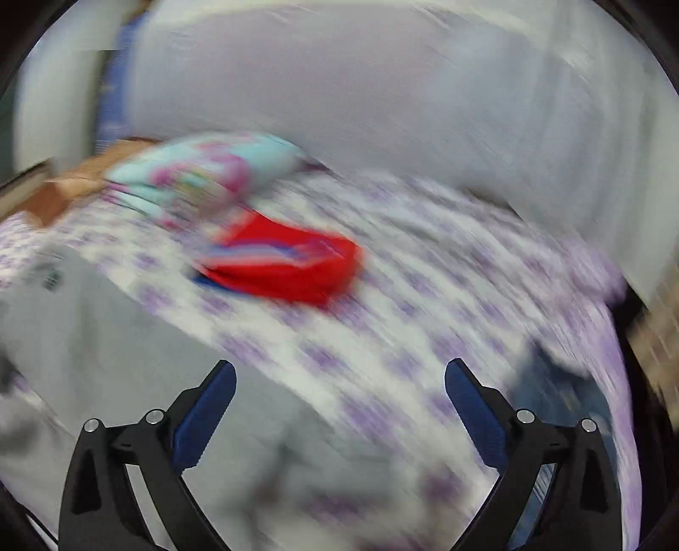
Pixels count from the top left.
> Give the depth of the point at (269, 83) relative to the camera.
22 inches.
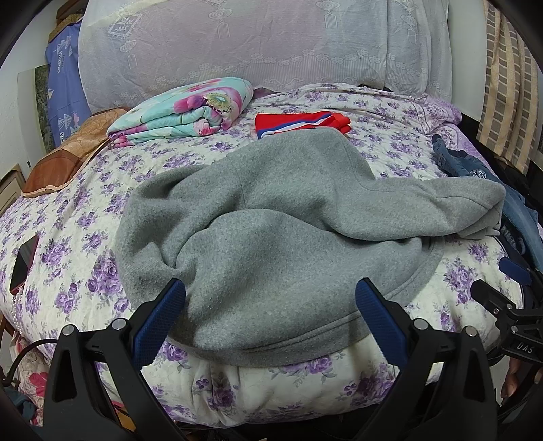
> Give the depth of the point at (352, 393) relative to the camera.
5 inches.
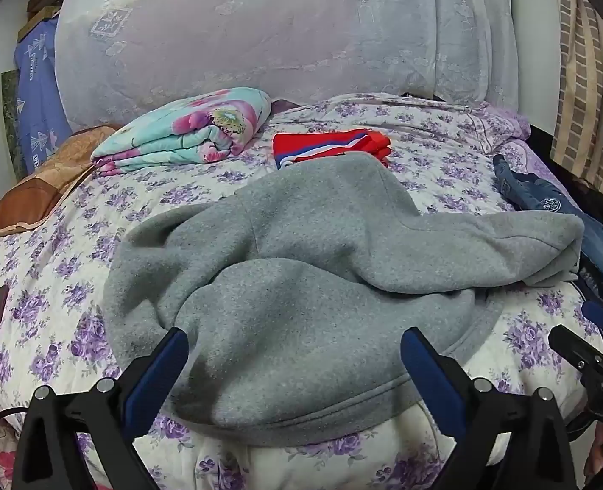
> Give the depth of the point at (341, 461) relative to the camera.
5 inches.
